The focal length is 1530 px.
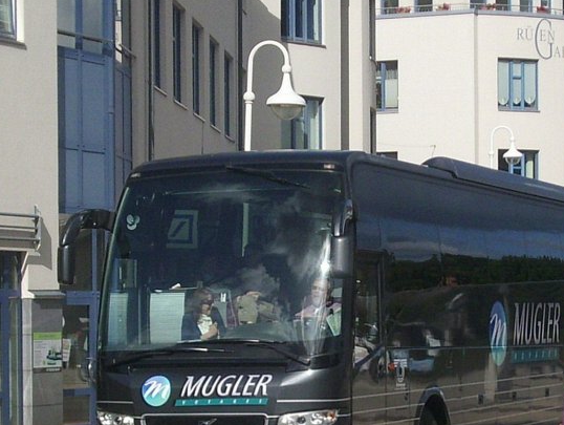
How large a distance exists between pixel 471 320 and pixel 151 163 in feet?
13.5

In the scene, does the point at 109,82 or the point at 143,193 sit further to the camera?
the point at 109,82

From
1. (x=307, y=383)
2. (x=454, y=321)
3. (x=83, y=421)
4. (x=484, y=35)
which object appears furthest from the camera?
(x=484, y=35)

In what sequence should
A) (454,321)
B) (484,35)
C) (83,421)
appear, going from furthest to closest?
(484,35) > (83,421) > (454,321)

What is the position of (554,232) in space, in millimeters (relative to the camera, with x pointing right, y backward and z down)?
(3499, -19546, 256)

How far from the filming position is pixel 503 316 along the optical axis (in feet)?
57.1

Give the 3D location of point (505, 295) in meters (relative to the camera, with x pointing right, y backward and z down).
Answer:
(2.58, -17.52, 0.95)

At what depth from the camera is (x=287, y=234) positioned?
13454 mm

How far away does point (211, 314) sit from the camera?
1336 centimetres

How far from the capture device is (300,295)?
13184mm

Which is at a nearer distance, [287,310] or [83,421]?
[287,310]

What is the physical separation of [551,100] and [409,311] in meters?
53.4

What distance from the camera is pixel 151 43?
29566mm

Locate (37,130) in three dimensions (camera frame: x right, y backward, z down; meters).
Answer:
(-3.70, -23.33, -1.24)

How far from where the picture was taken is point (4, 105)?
22779 mm

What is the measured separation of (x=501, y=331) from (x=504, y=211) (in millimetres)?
1502

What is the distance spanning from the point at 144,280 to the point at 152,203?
803 mm

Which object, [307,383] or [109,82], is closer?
[307,383]

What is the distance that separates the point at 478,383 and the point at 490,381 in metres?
0.39

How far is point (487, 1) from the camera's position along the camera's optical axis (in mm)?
67816

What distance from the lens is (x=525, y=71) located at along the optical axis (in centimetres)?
6644

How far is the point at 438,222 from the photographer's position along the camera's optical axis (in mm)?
15806

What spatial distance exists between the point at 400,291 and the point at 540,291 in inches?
183
